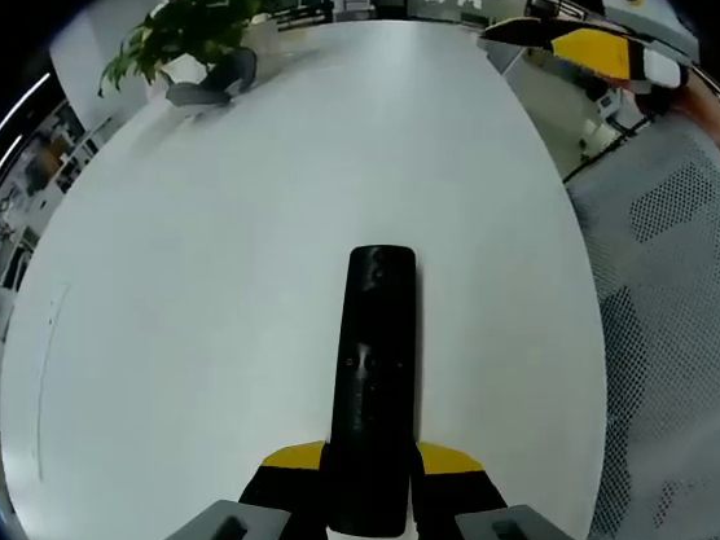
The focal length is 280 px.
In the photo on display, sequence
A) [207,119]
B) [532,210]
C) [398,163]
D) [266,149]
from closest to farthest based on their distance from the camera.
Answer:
[532,210]
[398,163]
[266,149]
[207,119]

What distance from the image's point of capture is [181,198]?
0.747ft

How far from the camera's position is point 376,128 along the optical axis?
245 millimetres

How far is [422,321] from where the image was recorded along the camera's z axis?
14.3cm

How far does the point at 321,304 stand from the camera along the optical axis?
15.3 cm

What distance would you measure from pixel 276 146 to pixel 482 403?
27.3cm

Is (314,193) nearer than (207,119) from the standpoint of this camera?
Yes

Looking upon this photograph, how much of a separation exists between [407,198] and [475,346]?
0.367 ft

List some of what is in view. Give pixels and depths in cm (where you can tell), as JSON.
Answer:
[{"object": "plant", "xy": [187, 26]}, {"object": "white table", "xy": [206, 337], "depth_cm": 15.0}, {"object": "white mesh chair", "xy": [686, 364]}, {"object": "long black remote control", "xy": [374, 376], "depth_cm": 10.6}]

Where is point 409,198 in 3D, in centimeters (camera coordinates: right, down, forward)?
(3.5, -5.2, 19.0)

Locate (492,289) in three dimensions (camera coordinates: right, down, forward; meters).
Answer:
(0.078, 0.010, 0.148)

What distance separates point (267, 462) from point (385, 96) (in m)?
0.361

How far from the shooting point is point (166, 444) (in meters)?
0.114

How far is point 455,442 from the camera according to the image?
0.108 metres

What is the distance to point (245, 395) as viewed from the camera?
0.130m

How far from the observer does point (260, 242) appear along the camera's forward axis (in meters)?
0.182

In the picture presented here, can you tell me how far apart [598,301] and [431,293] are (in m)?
0.131

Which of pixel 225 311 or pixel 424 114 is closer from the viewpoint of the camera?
pixel 225 311
